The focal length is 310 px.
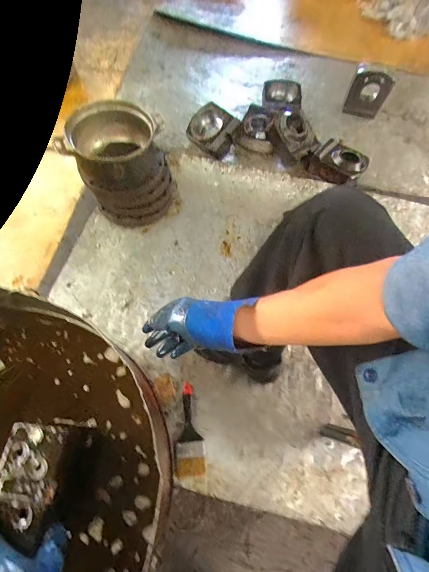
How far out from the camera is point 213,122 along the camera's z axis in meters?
1.265

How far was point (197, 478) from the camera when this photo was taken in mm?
708

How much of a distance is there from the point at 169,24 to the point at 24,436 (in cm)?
223.3

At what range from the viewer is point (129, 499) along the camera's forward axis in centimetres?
44.5

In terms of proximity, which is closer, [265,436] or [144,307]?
[265,436]

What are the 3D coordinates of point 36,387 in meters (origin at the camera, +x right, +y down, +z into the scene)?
(-0.295, 0.169, 0.508)

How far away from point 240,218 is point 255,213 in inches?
2.26

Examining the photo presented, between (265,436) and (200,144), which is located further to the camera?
(200,144)

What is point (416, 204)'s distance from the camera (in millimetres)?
1145

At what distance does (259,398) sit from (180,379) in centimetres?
21.9

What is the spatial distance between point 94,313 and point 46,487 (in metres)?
0.561

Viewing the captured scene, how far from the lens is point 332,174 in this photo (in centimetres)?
127.2

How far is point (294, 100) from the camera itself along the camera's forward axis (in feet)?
5.087

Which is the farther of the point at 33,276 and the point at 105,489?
the point at 33,276

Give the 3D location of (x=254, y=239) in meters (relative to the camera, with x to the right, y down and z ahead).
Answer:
(0.141, -0.163, 1.079)

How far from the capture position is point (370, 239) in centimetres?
47.5

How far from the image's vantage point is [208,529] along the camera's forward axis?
2.232 feet

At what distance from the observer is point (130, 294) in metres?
0.930

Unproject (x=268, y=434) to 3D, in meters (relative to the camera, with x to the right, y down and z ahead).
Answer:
(0.138, 0.379, 0.777)

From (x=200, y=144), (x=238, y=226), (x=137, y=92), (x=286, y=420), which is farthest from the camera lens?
(x=137, y=92)

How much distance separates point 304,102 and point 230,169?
30.35 inches

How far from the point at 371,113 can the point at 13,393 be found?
2012mm

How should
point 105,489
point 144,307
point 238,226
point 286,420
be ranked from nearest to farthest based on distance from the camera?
point 105,489 → point 286,420 → point 144,307 → point 238,226
